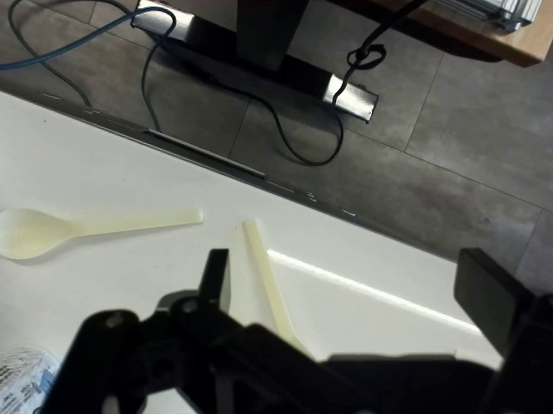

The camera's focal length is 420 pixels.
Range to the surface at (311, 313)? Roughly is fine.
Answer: Close to 33 cm.
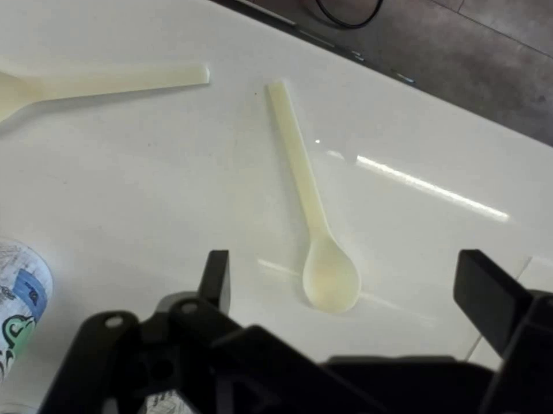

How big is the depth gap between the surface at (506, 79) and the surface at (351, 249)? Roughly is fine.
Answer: About 83 cm further away.
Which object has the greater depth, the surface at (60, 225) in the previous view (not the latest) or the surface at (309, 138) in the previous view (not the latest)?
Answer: The surface at (309, 138) in the previous view (not the latest) is deeper.
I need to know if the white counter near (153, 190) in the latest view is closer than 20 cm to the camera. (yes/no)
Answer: No
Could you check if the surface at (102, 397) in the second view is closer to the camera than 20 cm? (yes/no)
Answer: Yes
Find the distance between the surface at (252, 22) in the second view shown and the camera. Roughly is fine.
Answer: Maybe 22 cm.
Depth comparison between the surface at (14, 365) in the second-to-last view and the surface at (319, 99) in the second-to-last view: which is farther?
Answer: That would be the surface at (319, 99) in the second-to-last view.
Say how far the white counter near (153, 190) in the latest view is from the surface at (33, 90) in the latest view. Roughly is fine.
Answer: Just about 8 cm.
